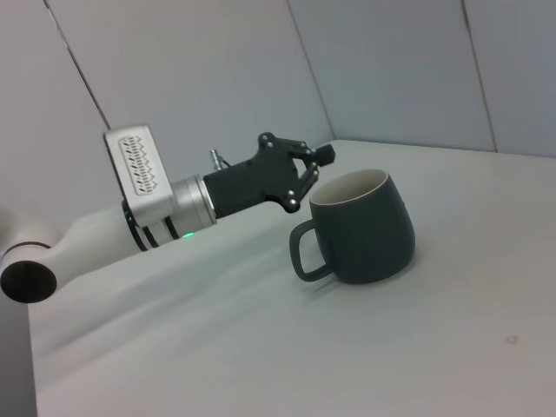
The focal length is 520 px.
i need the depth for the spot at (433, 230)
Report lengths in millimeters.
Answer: 540
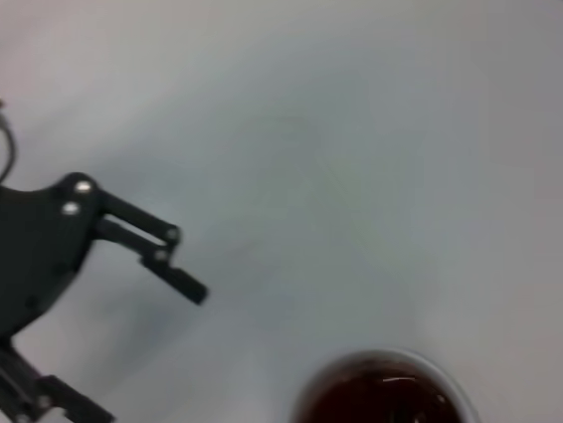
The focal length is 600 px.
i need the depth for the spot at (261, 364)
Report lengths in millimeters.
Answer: 340
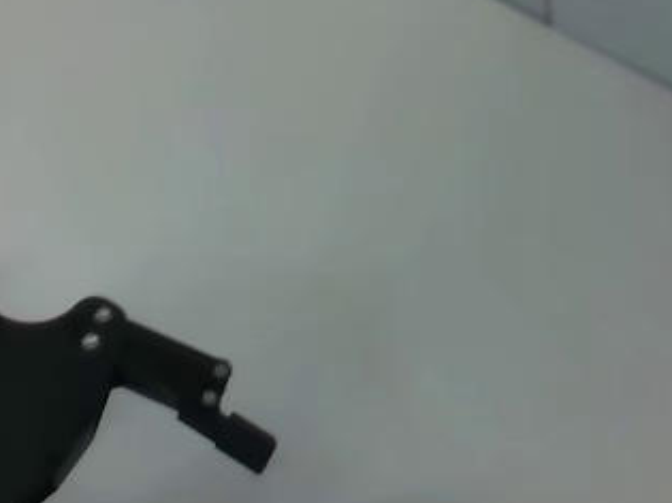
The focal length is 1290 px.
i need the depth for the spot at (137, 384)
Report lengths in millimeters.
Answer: 388
